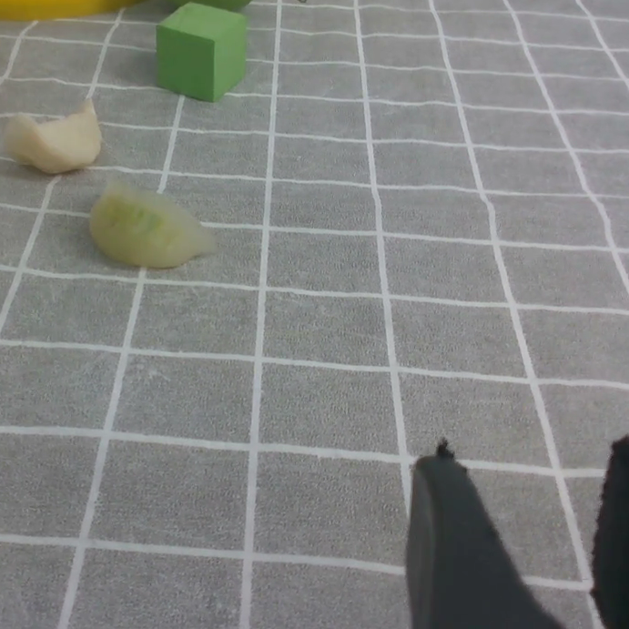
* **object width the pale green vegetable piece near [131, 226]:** 3 cm
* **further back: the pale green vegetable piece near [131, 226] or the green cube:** the green cube
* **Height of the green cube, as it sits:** 3 cm
